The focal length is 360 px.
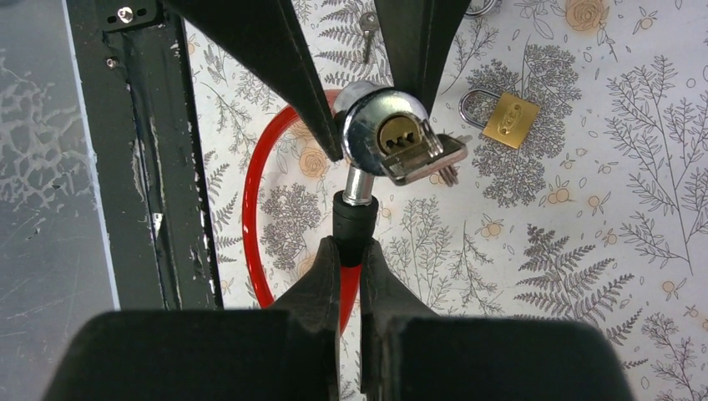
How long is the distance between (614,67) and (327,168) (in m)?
0.243

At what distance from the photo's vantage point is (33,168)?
1.318ft

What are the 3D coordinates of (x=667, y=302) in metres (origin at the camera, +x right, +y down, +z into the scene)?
(0.247, 0.078, 0.285)

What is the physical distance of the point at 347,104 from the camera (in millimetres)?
101

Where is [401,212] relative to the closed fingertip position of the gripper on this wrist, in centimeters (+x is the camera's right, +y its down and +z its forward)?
(4.0, -1.1, 17.3)

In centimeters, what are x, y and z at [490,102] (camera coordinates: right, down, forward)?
(11.0, -8.4, 29.6)

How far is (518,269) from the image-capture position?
12.05 inches

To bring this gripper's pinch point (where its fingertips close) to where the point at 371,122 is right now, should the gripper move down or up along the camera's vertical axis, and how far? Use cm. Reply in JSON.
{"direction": "up", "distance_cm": 4.0}

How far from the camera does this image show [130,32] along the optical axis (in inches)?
14.11

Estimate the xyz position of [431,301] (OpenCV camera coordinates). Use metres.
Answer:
(0.066, 0.087, 0.325)

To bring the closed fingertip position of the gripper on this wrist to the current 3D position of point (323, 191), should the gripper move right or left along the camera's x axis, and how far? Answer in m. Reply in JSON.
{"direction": "left", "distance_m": 0.031}

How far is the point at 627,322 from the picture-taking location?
0.959 ft

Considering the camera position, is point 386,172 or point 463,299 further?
point 463,299

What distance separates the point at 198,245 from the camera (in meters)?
0.369

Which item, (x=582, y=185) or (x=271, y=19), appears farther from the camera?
(x=582, y=185)

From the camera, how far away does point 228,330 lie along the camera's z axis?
1.31 inches

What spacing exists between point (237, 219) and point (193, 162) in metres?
0.073

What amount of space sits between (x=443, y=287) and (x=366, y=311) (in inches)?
10.23

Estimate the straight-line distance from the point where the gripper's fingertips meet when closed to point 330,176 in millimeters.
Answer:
190

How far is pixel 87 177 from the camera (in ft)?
1.269

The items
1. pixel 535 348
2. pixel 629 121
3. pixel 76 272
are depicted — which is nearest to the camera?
pixel 535 348

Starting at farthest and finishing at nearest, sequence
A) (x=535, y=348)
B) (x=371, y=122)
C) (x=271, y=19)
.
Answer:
(x=371, y=122)
(x=271, y=19)
(x=535, y=348)

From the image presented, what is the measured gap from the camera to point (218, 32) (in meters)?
0.063

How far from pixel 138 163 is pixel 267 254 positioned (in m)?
0.167

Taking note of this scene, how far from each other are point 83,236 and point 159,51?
0.220m

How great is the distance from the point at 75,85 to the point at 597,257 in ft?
1.737
